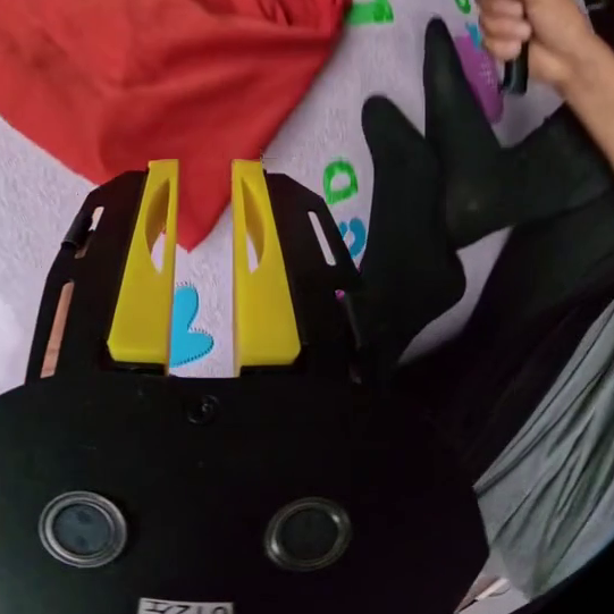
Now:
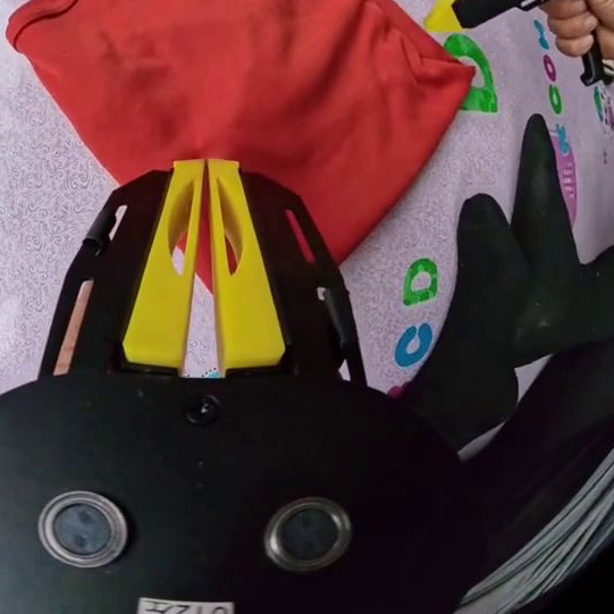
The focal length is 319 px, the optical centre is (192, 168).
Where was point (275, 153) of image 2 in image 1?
[173, 96]
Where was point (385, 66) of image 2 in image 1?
[268, 5]
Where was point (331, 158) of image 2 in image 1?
[225, 90]
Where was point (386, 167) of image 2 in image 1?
[277, 89]
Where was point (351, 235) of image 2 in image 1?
[253, 147]
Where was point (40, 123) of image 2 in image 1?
out of view
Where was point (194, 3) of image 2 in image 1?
out of view
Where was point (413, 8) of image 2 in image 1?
out of view
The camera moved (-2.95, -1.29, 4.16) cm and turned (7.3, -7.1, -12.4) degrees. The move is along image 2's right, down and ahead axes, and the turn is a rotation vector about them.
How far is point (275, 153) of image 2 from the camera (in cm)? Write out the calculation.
Match in image 1: (173, 96)
Lens distortion: small
With the camera's turn undone = (173, 96) rotated by (-7.3, 7.1, 12.4) degrees = (224, 139)
Shift in x = 224 − 275 = -51 px
Pixels from centre = 224 − 192 = 32 px
Depth = (focal length × move right − pixels from centre × move ahead) / shift = (319 × (-2.95) − 32 × 4.16) / (-51) = (-941.05 − 133.12) / (-51) = -1074.17 / (-51) = 21.1 cm
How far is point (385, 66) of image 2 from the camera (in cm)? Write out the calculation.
Match in image 1: (268, 5)
Lens distortion: too large to triangulate
Estimated depth ≈ 20.8 cm
